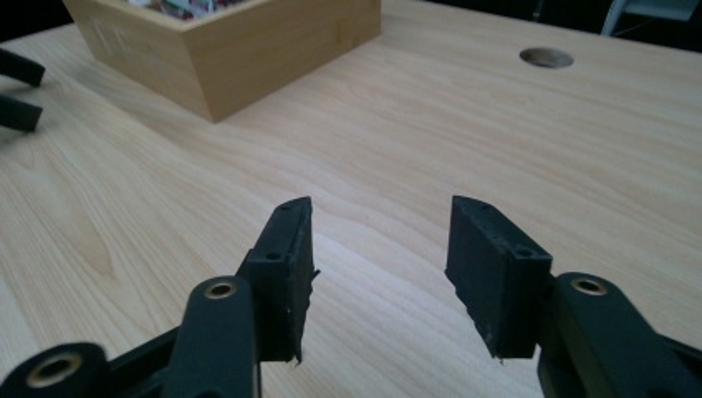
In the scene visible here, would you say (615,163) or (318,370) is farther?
(615,163)

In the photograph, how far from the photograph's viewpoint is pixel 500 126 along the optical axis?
0.893 ft

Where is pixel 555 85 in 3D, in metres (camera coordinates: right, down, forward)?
(0.179, -0.099, 0.313)

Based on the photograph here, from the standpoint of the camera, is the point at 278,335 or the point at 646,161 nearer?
the point at 278,335

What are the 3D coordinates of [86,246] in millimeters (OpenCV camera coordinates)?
(-152, 27, 206)

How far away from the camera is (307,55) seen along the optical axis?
338mm

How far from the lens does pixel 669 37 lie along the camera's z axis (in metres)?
1.601

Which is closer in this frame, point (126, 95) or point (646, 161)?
point (646, 161)

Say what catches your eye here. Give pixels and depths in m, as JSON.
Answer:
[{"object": "box", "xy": [249, 50], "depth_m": 0.288}]

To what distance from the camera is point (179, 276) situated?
18.9 centimetres

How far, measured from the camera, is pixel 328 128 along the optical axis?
0.281m

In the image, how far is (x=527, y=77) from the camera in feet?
1.065

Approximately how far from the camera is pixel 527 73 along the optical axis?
33.0 centimetres

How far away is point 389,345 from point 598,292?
0.355 ft

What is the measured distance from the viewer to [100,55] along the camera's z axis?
387 mm

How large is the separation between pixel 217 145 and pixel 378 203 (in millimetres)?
135

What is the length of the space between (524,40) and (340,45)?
19.8 centimetres

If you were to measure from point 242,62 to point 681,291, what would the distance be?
0.311 meters
